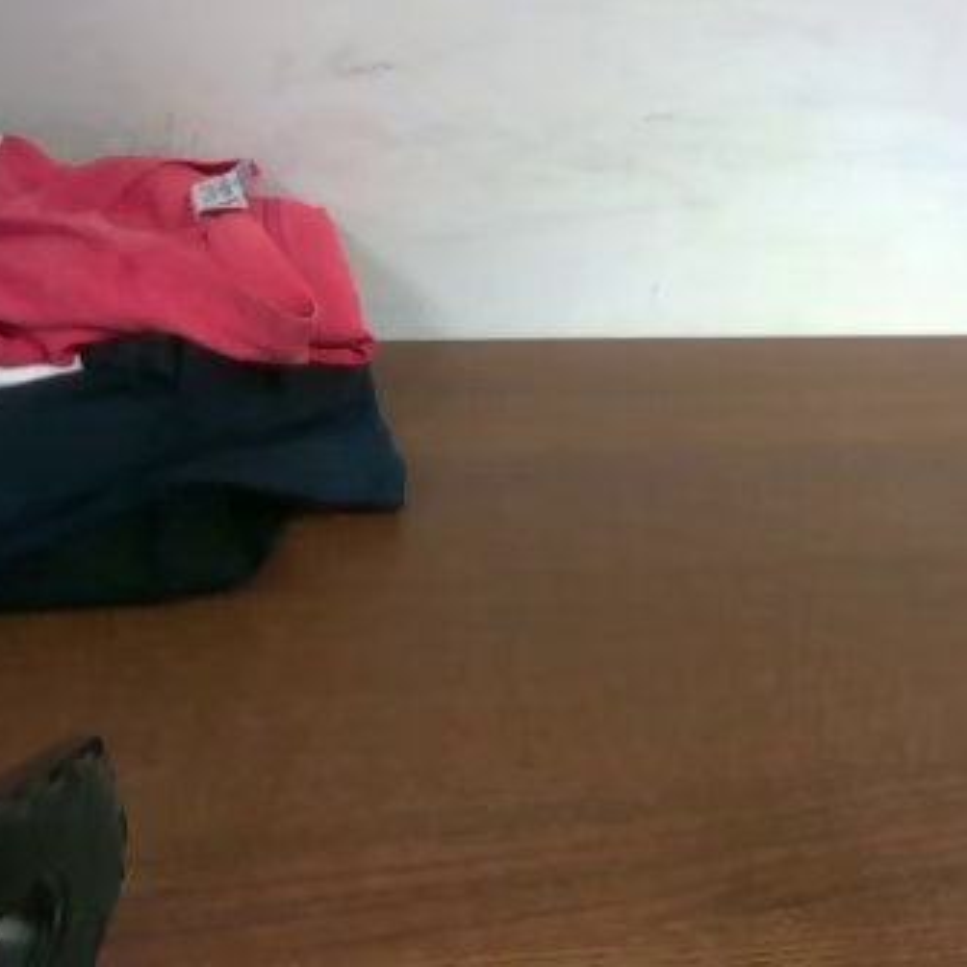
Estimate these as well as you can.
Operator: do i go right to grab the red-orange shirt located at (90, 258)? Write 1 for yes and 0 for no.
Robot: 0
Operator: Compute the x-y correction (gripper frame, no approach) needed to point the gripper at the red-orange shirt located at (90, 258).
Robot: left: 210 millimetres / down: 29 millimetres
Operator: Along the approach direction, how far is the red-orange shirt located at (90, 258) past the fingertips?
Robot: 321 millimetres
